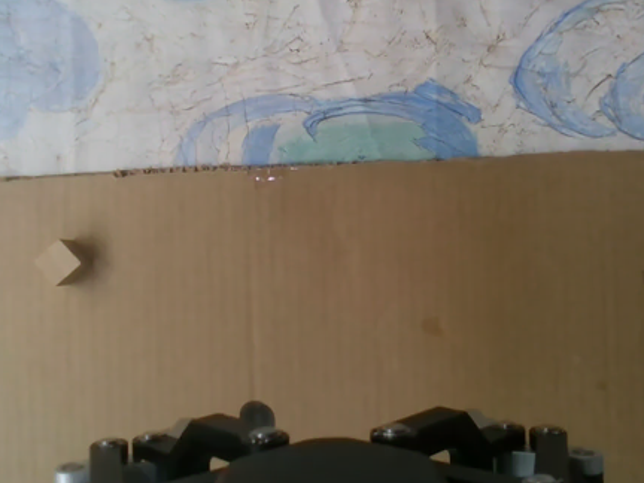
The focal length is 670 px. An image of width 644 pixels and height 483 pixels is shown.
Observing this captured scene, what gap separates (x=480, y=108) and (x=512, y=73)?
2.9 cm

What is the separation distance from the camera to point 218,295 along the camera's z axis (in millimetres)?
419

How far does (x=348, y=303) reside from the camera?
16.41 inches

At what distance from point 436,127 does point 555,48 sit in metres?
0.091

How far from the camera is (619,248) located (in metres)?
0.414

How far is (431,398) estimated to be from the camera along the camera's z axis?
16.29 inches

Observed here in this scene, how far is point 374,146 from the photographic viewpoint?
42.3 centimetres

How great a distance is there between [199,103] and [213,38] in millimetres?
43

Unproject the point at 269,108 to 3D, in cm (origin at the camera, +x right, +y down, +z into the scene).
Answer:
(-3.4, -8.5, 42.6)

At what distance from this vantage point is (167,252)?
1.381ft

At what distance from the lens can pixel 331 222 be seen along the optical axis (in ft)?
1.374

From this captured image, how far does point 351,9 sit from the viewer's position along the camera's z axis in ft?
1.397

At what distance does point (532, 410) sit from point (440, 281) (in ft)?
0.317

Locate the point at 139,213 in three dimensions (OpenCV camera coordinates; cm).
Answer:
(-11.3, -1.7, 42.2)

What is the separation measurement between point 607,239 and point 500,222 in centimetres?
6.7

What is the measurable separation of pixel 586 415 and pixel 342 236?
0.607ft

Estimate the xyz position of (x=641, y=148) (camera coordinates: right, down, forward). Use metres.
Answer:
(0.201, -0.059, 0.419)

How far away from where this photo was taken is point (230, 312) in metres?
0.419
